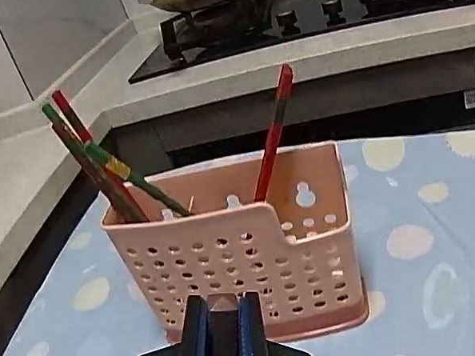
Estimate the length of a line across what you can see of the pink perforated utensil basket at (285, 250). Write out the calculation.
Physical span ~ 17.7 cm
Edge pixels: (133, 276), (352, 232)
Span in pixels = sqrt((352 - 133)**2 + (276 - 232)**2) = 223 px
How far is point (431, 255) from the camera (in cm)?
42.8
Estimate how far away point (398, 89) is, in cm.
79.4
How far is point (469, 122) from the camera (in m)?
0.810
